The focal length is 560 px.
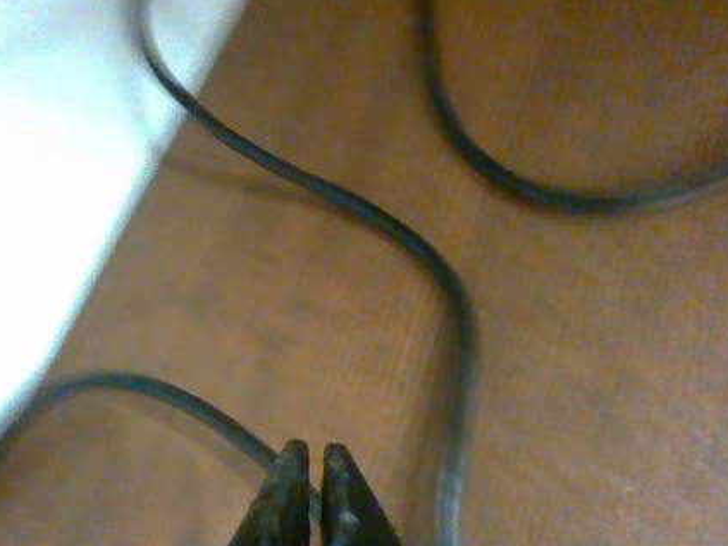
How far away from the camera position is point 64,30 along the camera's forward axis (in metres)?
0.20

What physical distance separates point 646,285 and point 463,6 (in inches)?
5.47

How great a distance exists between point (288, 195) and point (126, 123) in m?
0.08

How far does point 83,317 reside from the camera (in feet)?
0.74

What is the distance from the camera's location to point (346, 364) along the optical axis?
0.19 meters

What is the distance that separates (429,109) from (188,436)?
0.15 m

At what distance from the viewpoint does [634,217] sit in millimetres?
179

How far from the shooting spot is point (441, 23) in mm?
235

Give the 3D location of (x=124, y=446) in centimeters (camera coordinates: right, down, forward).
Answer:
(-8.7, 6.3, 19.7)

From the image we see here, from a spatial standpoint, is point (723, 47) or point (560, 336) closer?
point (560, 336)

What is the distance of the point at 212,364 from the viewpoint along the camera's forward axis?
20.0cm

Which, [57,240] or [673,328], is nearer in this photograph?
[673,328]

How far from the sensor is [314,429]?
0.18m

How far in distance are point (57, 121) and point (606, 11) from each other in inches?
8.35

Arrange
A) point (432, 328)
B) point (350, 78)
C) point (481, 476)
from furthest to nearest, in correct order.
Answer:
point (350, 78), point (432, 328), point (481, 476)

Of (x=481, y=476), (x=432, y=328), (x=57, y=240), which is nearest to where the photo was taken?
(x=481, y=476)

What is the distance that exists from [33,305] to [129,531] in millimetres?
96

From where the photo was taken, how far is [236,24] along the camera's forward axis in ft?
0.90

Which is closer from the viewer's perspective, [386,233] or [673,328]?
[673,328]

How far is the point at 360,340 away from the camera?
18.8 cm

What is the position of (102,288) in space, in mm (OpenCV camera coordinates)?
(-112, 7, 230)

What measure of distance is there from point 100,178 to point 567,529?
8.36 inches

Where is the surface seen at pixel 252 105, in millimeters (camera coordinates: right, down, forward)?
(-51, -76, 248)
